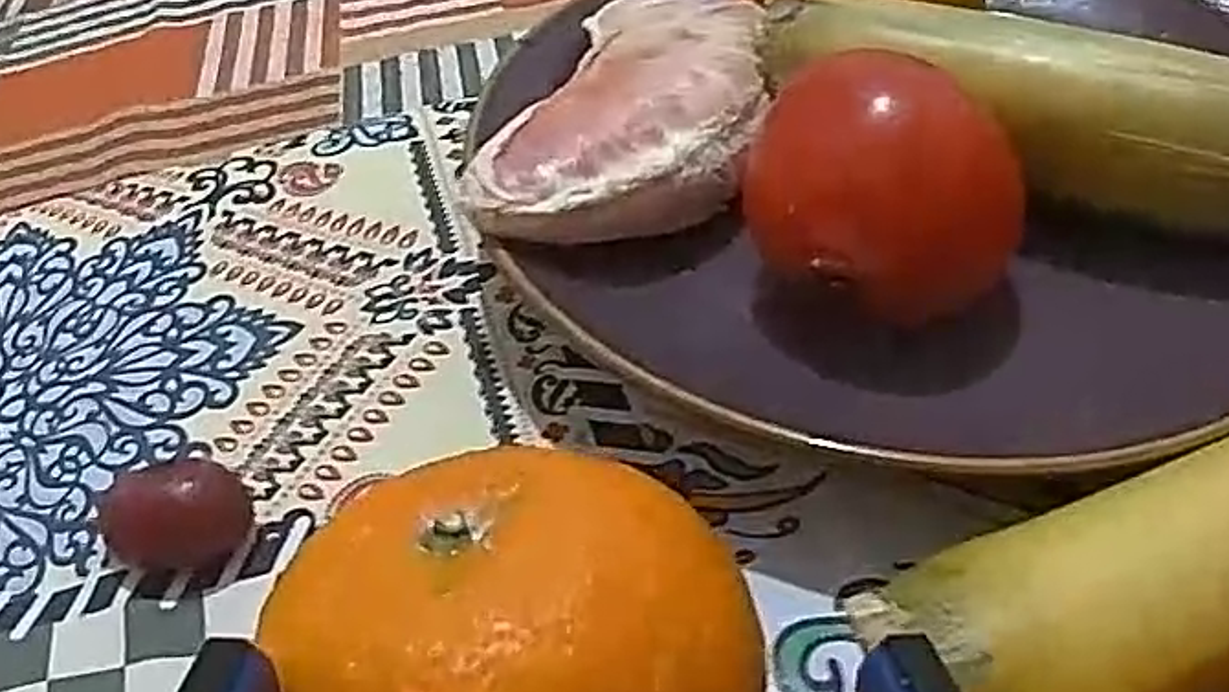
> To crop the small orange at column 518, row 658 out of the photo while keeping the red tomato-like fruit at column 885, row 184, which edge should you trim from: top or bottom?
bottom
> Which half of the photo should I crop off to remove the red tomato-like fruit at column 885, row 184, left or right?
right
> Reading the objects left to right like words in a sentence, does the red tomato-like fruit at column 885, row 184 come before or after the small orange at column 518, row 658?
after
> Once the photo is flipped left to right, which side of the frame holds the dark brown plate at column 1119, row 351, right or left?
left
